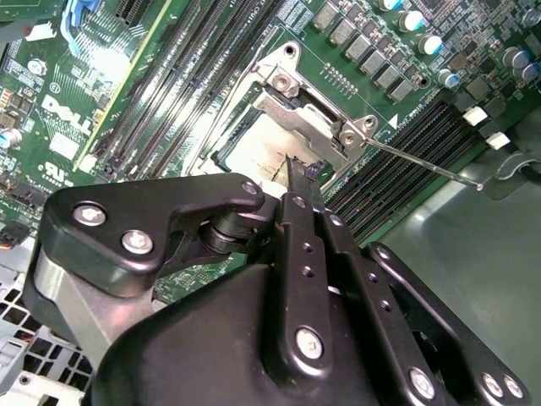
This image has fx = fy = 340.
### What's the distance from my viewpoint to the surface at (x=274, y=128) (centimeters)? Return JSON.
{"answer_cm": 17.2}

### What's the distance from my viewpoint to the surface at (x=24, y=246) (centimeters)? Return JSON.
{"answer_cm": 23.7}

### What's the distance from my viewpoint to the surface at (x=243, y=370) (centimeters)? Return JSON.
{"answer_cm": 6.0}

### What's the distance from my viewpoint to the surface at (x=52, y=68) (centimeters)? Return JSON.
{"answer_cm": 16.3}

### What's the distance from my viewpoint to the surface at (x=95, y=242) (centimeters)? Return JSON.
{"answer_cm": 6.5}

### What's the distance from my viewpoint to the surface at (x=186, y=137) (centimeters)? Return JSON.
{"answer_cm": 18.0}

